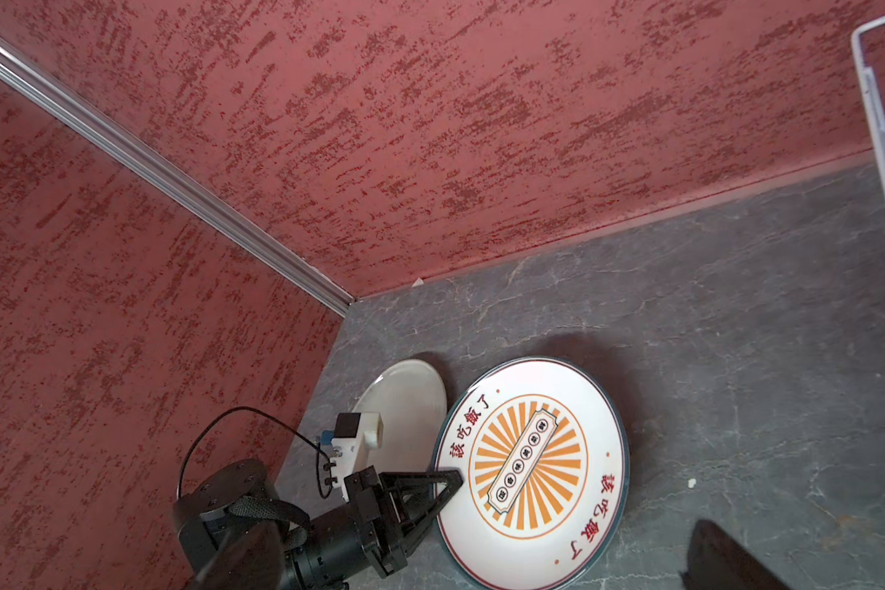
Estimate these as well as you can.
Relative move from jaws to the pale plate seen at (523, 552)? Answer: right 0.045 meters / down 0.261 meters / forward 0.181 meters
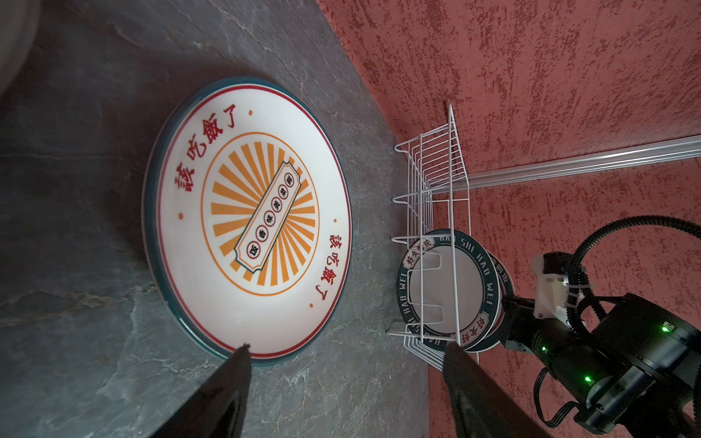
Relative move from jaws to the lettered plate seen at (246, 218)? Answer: left 0.074 meters / up 0.004 meters / forward 0.106 meters
